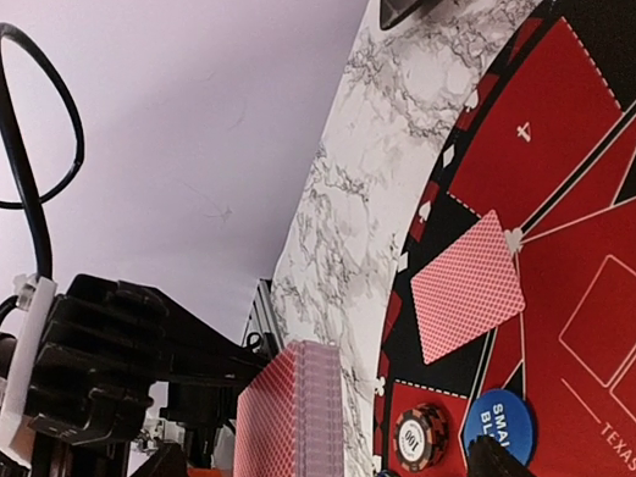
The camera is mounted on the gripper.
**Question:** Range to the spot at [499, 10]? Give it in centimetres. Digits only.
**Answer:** 24.3

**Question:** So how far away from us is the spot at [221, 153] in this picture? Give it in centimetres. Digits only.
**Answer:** 57.9

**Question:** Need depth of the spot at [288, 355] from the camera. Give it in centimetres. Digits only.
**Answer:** 14.9

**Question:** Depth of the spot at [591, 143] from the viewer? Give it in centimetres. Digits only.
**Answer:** 16.8

